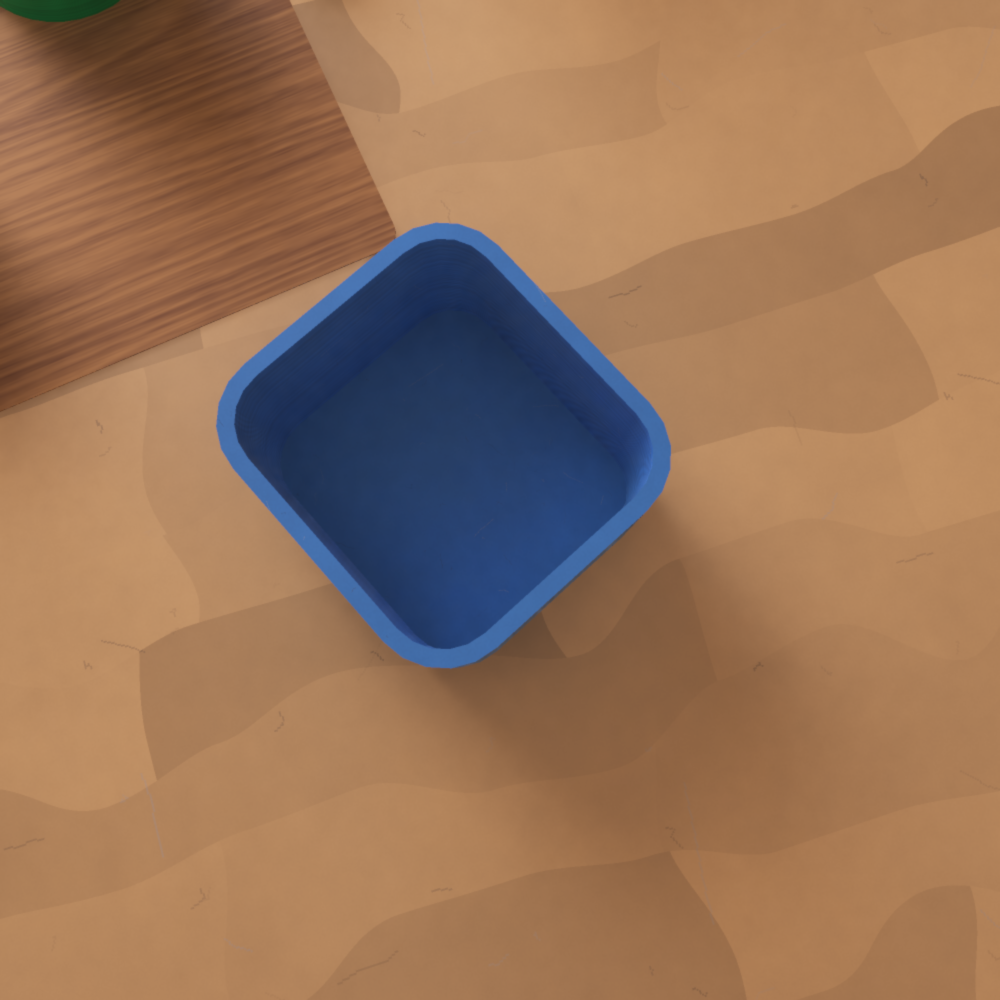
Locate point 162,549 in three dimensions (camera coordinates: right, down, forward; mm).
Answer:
(-142, 21, 393)

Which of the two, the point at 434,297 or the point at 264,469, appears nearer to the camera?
the point at 264,469

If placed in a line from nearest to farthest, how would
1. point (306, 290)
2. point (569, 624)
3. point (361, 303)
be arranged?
1. point (361, 303)
2. point (569, 624)
3. point (306, 290)

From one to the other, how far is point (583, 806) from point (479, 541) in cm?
11.5

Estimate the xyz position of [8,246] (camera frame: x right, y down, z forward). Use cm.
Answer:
(-22.0, -11.3, 41.6)

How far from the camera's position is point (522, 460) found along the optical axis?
39.6 cm

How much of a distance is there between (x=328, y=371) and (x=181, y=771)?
17.3 cm

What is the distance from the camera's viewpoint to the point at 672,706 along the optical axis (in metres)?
0.382

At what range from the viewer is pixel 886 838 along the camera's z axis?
1.222ft

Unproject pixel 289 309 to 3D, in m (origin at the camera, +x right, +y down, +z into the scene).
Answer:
(-0.093, -0.084, 0.412)

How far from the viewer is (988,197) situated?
1.379 ft

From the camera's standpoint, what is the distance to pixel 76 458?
0.400m

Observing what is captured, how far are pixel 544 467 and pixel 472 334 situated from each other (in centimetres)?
6.7

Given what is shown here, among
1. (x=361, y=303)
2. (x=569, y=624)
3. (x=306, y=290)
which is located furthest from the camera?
(x=306, y=290)

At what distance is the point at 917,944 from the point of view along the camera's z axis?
0.366 m

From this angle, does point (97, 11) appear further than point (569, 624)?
Yes

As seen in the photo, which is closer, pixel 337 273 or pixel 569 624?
pixel 569 624

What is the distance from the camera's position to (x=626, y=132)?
42.6cm

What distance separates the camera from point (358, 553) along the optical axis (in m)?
0.390

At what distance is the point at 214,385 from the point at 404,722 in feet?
0.546

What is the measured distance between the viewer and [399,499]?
0.394 m

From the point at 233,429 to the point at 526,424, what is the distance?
12.7 centimetres

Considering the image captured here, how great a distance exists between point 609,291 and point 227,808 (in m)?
0.271
